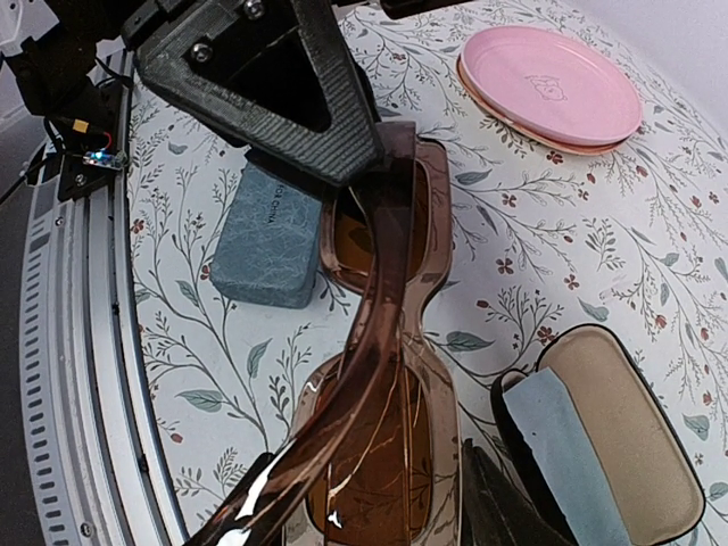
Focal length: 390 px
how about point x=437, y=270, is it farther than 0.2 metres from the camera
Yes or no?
No
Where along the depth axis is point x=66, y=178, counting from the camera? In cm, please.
Roughly 31.1 centimetres
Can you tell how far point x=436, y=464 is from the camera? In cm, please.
Roughly 8.2 centimetres
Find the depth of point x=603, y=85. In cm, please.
Roughly 34.2 centimetres
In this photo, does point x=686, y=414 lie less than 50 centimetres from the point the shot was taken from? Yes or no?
Yes
